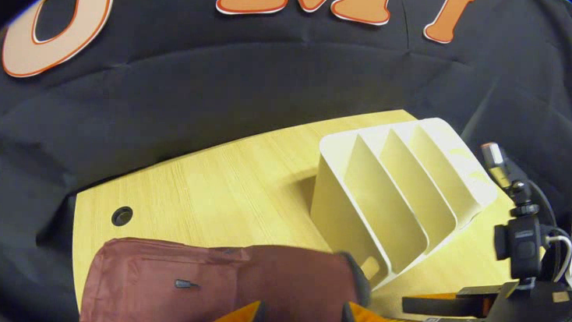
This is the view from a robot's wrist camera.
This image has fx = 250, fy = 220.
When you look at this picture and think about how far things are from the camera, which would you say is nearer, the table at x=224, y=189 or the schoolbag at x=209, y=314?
The schoolbag.
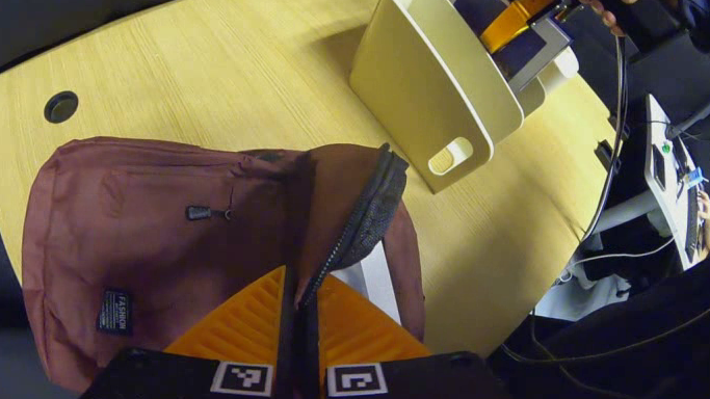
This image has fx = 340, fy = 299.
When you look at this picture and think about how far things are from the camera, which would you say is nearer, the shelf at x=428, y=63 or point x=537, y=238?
The shelf at x=428, y=63.
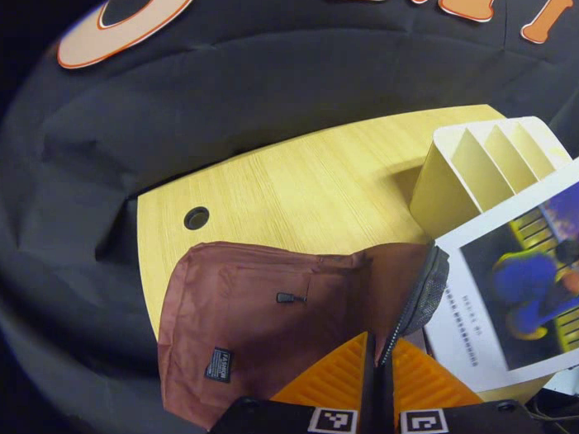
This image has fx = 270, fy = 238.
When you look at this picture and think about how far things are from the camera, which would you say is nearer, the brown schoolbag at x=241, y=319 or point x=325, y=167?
The brown schoolbag at x=241, y=319.
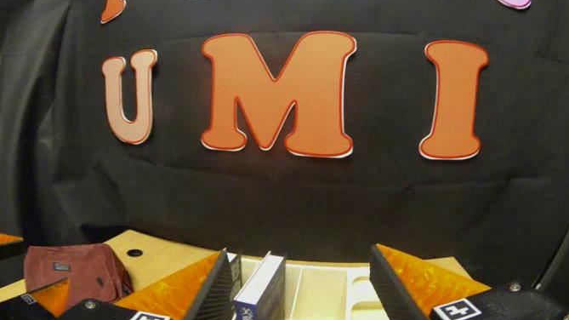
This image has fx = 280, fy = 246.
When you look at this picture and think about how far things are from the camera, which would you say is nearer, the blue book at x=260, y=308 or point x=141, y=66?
The blue book at x=260, y=308.
